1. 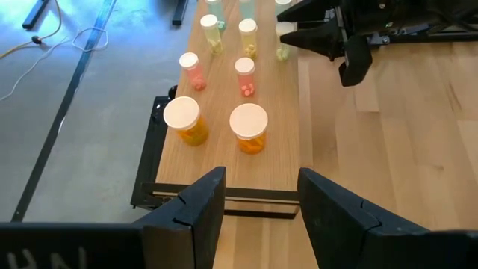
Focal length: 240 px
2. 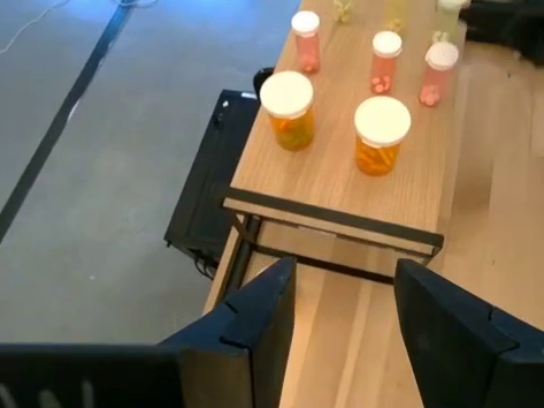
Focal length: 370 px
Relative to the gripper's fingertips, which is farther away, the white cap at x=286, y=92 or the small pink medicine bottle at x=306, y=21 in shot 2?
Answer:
small pink medicine bottle
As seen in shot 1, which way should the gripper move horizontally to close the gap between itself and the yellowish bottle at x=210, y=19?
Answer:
left
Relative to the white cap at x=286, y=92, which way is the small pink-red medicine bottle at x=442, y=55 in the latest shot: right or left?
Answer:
right
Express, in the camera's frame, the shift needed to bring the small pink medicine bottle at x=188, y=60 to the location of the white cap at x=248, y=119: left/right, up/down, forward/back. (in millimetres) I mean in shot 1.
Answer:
87 to the right, 92 down and 59 back
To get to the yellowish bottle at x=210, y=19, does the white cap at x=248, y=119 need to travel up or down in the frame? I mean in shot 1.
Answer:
up
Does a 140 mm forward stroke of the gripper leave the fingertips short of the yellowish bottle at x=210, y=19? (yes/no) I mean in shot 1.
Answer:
yes
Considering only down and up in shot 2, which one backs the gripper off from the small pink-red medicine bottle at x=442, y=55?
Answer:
down
